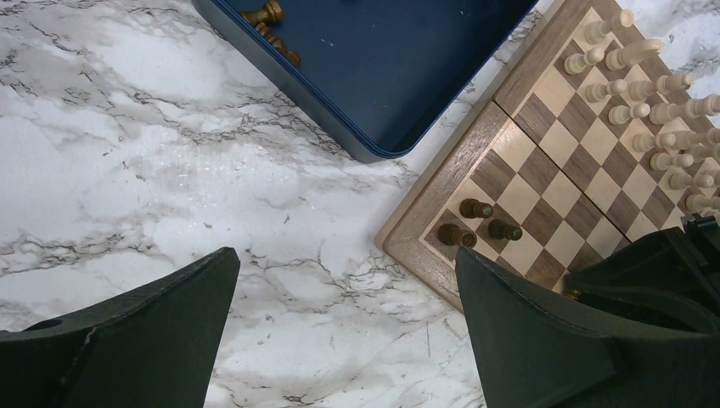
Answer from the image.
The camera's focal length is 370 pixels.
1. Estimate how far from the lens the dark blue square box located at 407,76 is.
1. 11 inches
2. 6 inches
1
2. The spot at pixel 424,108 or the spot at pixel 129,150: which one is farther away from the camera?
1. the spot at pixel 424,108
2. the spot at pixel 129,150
1
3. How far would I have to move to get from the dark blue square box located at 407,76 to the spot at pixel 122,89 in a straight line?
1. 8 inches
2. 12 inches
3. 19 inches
1
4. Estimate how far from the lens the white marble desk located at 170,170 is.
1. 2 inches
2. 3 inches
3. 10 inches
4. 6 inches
3
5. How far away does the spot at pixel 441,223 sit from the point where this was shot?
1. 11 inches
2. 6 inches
1
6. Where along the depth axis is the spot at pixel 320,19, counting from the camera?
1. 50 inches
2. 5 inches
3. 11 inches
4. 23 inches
3
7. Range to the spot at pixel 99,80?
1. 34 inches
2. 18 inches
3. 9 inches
3
